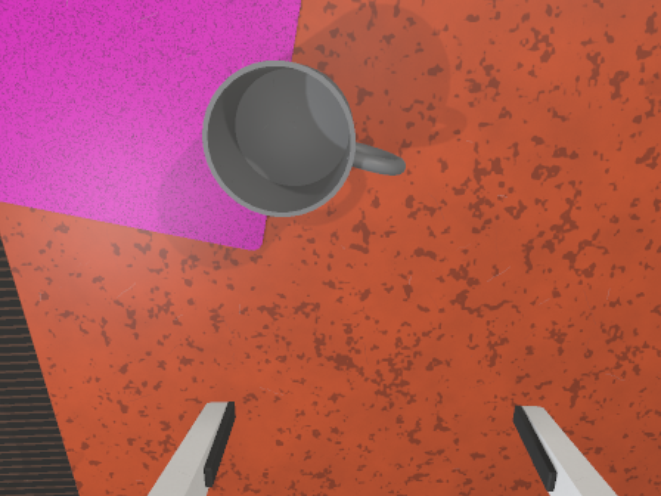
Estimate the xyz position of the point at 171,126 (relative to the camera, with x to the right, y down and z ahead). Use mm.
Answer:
(-117, -90, 372)

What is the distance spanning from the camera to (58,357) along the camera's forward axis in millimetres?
442

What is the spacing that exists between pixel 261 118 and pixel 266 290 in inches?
5.46

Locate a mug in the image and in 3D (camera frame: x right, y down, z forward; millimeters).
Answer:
[285,139], at (-33, -80, 369)

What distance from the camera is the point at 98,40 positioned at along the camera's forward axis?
355 mm

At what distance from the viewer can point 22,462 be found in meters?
1.418

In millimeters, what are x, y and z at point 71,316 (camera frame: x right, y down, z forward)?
(-221, 59, 428)

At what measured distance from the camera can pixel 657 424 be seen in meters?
0.449

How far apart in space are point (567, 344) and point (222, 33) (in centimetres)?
37.3

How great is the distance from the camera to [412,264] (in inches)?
15.92

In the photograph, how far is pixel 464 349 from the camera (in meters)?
0.428

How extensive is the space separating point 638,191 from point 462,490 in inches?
12.62

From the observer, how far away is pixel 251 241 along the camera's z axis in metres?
0.400

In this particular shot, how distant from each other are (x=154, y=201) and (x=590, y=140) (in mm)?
336

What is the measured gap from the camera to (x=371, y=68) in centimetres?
35.7
